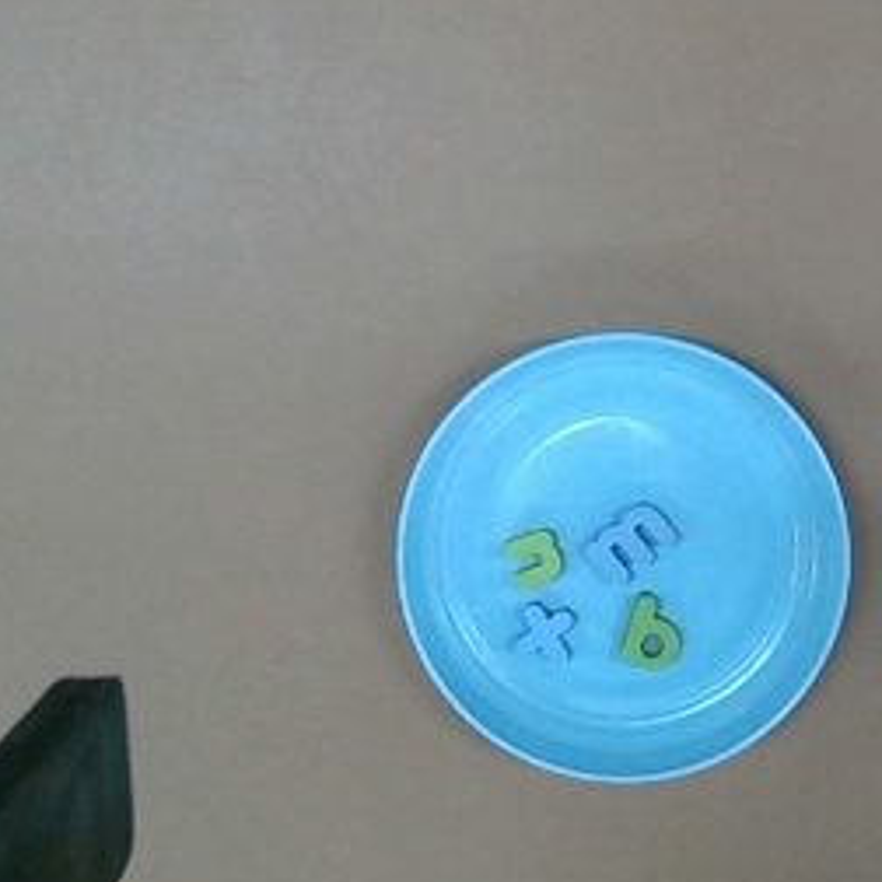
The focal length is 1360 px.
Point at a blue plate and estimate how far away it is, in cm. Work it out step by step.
Pixel: (743, 446)
Edges: (397, 558), (852, 558)
Size in the image = 852 - 397 = 455 px
Real size ≈ 20.1 cm
Distance = focal length × real size / size in the image = 1360 × 20.1 / 455 = 60.1 cm
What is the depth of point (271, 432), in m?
0.62
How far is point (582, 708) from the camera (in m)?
0.61
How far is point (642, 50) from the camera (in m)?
0.62
